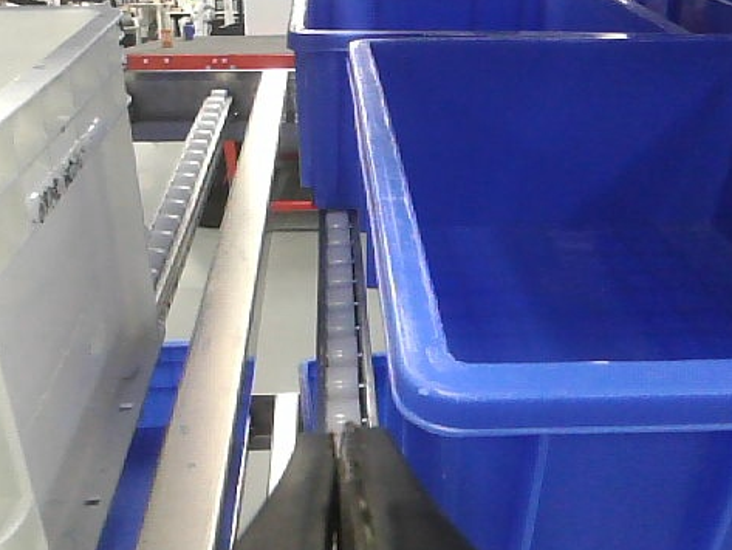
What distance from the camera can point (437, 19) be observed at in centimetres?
99.2

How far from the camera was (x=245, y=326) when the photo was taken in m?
0.556

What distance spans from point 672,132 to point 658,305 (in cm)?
16.8

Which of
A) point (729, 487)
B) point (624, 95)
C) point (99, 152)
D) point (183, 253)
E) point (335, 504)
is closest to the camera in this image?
point (335, 504)

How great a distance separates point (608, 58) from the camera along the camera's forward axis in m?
0.625

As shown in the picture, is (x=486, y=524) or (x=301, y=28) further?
(x=301, y=28)

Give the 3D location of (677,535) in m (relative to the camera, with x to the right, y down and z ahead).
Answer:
(0.102, 0.085, 0.259)

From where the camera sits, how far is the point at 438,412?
0.212 meters

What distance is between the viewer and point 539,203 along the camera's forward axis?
68.2cm

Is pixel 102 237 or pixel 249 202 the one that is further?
pixel 249 202

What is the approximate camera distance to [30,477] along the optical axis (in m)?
0.289

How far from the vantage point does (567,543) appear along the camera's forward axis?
0.267 meters

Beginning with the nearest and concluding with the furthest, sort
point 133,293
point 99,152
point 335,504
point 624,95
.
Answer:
point 335,504, point 99,152, point 133,293, point 624,95

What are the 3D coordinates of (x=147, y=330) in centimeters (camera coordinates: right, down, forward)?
(-14.6, 3.8, 51.5)

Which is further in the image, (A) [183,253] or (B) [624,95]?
(A) [183,253]

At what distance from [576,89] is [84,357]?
17.57 inches

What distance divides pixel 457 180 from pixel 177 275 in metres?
0.270

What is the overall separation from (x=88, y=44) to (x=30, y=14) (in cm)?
8.8

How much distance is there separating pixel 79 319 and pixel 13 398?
85mm

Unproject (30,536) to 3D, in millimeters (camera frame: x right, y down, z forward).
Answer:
(-125, 98, 286)

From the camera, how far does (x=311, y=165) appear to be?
2.238 feet

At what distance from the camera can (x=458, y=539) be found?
83 mm

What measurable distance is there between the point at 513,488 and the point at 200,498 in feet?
0.563
